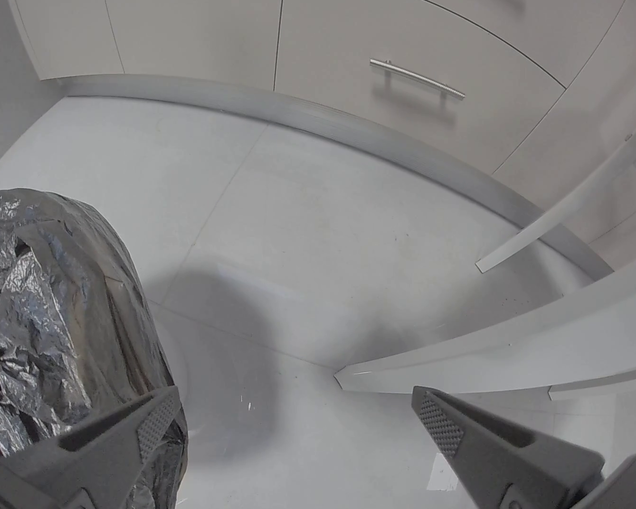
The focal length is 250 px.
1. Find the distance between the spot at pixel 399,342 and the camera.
357 millimeters
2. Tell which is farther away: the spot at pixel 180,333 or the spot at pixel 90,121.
the spot at pixel 90,121
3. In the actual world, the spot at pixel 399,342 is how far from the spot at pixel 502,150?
395 millimeters
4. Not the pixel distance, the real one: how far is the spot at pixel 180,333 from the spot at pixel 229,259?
132 millimeters
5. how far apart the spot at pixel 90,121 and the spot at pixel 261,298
688 millimeters
